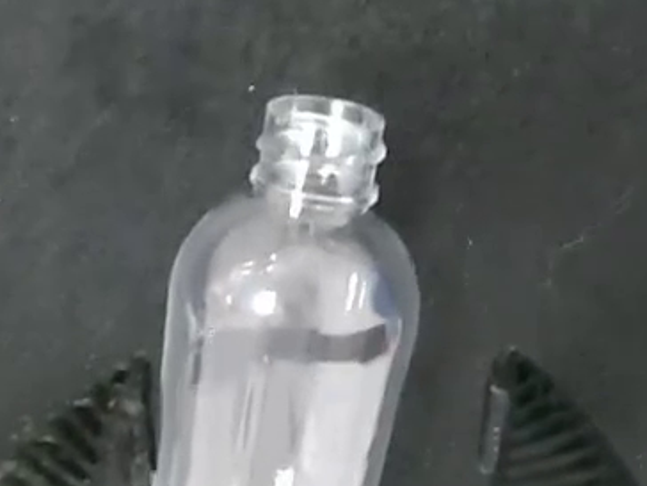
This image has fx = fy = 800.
### The point at (301, 374) is how far from the camera in centimeters? No need to be exact. Number only.
11

### does the point at (427, 358) exceed 36 centimeters in distance from the camera
No

### How far is the point at (416, 210) from where the picture was taken in centimeters? No need to be exact. Number only.
15

### what depth is the point at (614, 148) at
[centimeters] No need to be exact. Number only.
15

### Could you work out the distance between the point at (614, 148) and the point at (301, 374) in centimeters? No need to be exact. Number only.
7

### How far does the camera sit from the point at (191, 203) in centimeters? No need to be exact. Number only.
15

